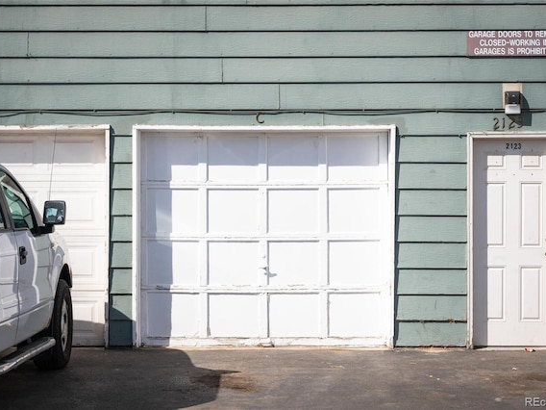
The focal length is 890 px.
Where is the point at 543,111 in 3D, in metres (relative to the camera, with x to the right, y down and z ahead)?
(2.84, -0.98, 9.33)

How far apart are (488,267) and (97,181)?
426 cm

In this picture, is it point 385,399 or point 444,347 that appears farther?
point 444,347

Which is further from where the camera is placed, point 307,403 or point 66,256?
point 66,256

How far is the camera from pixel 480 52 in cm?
931

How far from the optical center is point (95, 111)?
9.37 metres

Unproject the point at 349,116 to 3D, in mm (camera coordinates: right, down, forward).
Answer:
(801, -922, 9338)

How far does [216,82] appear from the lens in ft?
30.7

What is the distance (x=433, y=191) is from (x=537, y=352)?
1.98 metres

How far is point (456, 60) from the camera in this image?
9.34m

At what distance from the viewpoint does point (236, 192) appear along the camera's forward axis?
374 inches

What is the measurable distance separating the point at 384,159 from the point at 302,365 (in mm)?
2414

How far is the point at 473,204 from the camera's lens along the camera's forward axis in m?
9.36

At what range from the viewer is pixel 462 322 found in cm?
932

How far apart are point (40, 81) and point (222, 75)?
1.91 metres

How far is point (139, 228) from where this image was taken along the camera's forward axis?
9394 mm

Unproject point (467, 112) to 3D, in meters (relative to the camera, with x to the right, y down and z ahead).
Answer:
(2.04, -0.97, 9.33)

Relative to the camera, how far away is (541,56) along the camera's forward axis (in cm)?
932

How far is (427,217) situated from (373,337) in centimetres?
139

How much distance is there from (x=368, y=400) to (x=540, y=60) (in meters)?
4.40

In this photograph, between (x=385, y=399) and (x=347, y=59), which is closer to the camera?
(x=385, y=399)
